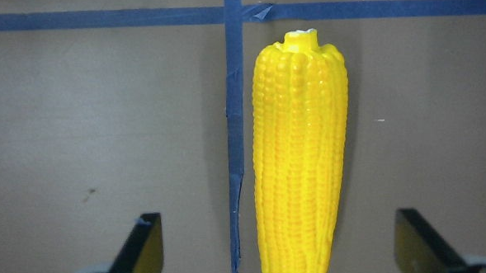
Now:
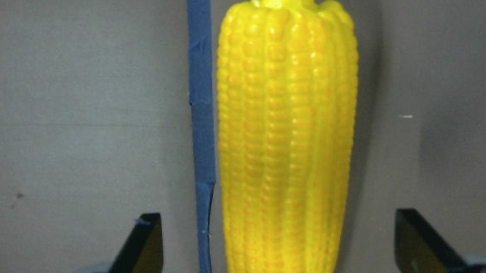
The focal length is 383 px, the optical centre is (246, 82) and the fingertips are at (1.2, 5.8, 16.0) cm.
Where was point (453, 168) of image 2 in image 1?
[415, 156]
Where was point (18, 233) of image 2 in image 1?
[88, 220]
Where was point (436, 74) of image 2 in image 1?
[400, 90]
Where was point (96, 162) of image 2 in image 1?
[154, 162]
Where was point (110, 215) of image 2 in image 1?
[162, 203]
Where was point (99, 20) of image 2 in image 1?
[162, 57]
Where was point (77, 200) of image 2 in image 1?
[137, 193]
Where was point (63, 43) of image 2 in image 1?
[135, 74]
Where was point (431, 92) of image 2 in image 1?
[397, 102]
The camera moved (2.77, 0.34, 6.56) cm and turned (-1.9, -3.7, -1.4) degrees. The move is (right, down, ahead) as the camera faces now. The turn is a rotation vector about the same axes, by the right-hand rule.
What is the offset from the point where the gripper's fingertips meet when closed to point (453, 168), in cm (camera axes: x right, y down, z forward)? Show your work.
Match in image 1: (415, 156)
Lens distortion: small
Without the rotation = (415, 156) rotated by (1.9, 3.7, 1.4) degrees = (443, 150)
Parallax in y = 150 - 168 = -18 px
Pixels from centre = 150 - 82 = 68 px
Depth = (focal length * move down - pixels from centre * move ahead) / parallax = (383 * 0.34 - 68 * 6.56) / (-18) = (130.22 - 446.08) / (-18) = -315.86 / (-18) = 17.5 cm
Right of the camera = (x - centre x) * depth / focal length = (453 - 246) * 17.5 / 383 = 9.5 cm
Down from the camera = (y - centre y) * depth / focal length = (168 - 82) * 17.5 / 383 = 3.9 cm
From the fingertips = (right, down, depth) - fingertips = (9.5, 3.9, 17.5) - (1.2, 5.8, 16.0) = (8.3, -1.9, 1.5) cm
Between the fingers? no
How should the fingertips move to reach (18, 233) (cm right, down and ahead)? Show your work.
Match in image 1: (88, 220)
Lens distortion: small
Without the rotation = (88, 220) rotated by (1.9, 3.7, 1.4) degrees = (115, 199)
Parallax in x = 115 - 18 = 97 px
Pixels from centre = 115 - 246 = -131 px
Depth = (focal length * move right - pixels from centre * move ahead) / parallax = (383 * 2.77 - (-131) * 6.56) / 97 = (1060.91 - (-859.36)) / 97 = 1920.27 / 97 = 19.8 cm
Right of the camera = (x - centre x) * depth / focal length = (18 - 246) * 19.8 / 383 = -11.8 cm
Down from the camera = (y - centre y) * depth / focal length = (233 - 82) * 19.8 / 383 = 7.8 cm
From the fingertips = (right, down, depth) - fingertips = (-11.8, 7.8, 19.8) - (1.2, 5.8, 16.0) = (-13.0, 2.0, 3.8) cm
Between the fingers? no
